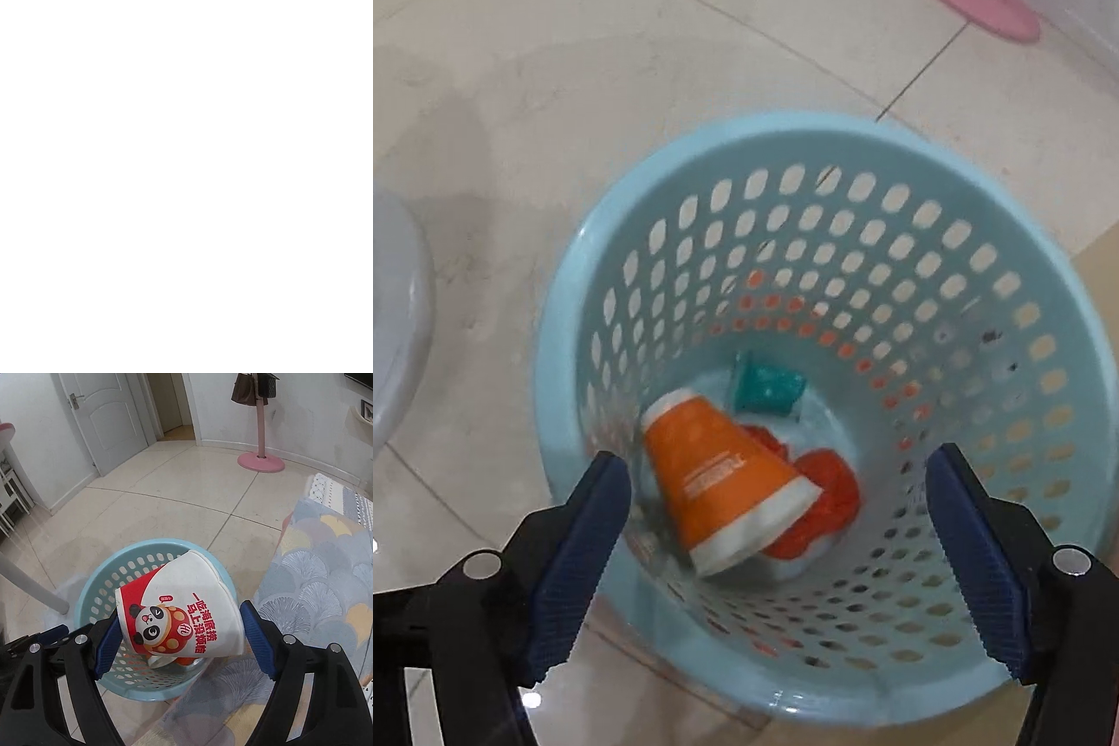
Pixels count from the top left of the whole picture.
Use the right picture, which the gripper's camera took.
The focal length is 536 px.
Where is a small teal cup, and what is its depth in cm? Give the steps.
Pixel: (767, 388)
Endpoints: (731, 382), (805, 390)
Size in pixels = √((805 − 731)² + (390 − 382)²) = 74 px
Physical size ≈ 6.0 cm
Depth = focal length × physical size ÷ size in pixels = 536 × 6.0 ÷ 74 = 43.5 cm
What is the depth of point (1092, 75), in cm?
114.9
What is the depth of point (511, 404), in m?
0.465
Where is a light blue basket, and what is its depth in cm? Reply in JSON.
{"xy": [1005, 304], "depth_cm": 29.1}
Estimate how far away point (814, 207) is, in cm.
29.9
